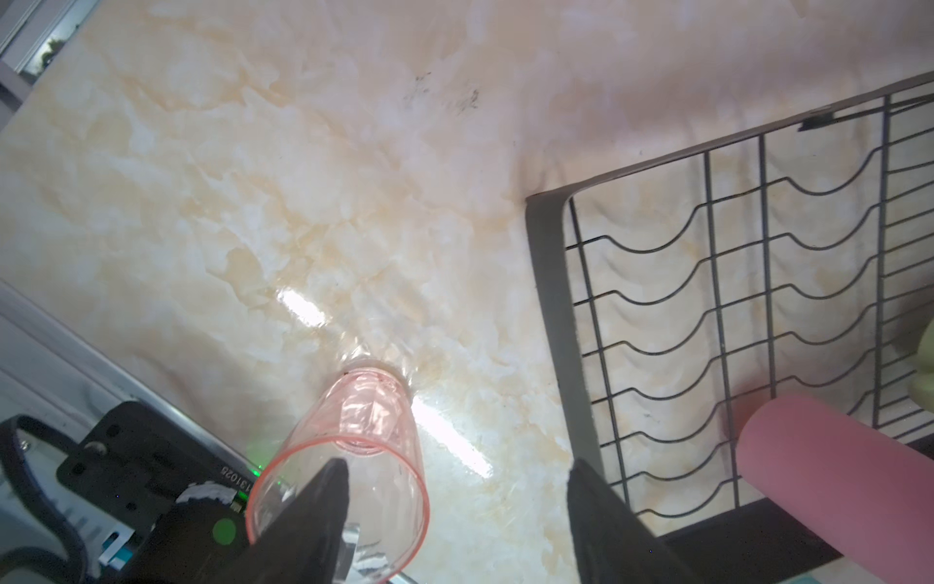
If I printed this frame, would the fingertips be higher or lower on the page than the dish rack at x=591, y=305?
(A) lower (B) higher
(A)
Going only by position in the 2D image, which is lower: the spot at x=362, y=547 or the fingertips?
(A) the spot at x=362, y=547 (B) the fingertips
(A)
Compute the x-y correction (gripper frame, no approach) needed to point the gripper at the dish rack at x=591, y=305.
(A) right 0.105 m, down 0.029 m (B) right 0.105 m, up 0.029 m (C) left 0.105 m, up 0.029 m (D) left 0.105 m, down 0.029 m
(A)
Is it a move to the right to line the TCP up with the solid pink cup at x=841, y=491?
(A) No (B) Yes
(B)
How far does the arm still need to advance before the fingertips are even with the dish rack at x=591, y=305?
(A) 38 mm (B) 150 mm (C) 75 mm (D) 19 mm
(B)
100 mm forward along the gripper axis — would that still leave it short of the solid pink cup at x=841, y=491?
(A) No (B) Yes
(A)
